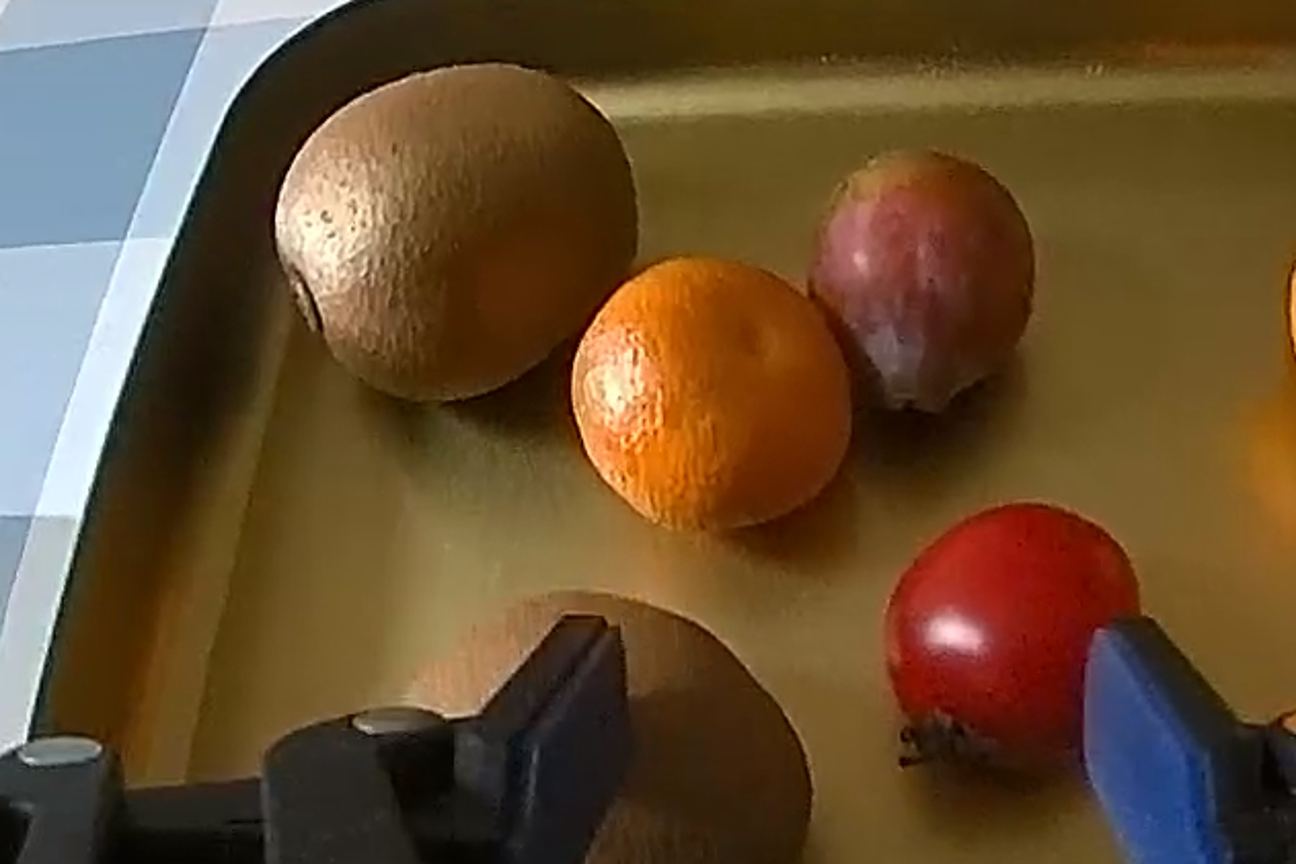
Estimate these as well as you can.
Starting from the centre of the picture, which direction leads toward the gold metal tray at (294, 536), left or right?
[A] right
[B] left
-> [B] left
If your eyes travel up the frame, which of the glossy red tomato at (990, 620) or the small orange at (705, 370) is the final one they meet?
[A] the small orange
[B] the glossy red tomato
-> [A] the small orange
If objects in the photo were listed from top to bottom, which of the small orange at (705, 370) or the glossy red tomato at (990, 620) would come later?
[A] the small orange
[B] the glossy red tomato
-> [B] the glossy red tomato
Approaching the glossy red tomato at (990, 620) to sweep it over to the small orange at (705, 370): come at it from the right or left, in camera terms?
[A] right
[B] left
-> [A] right
Turn this picture upside down. Is the small orange at (705, 370) then on the right or left of the glossy red tomato at (990, 620)?
[A] left
[B] right
-> [B] right
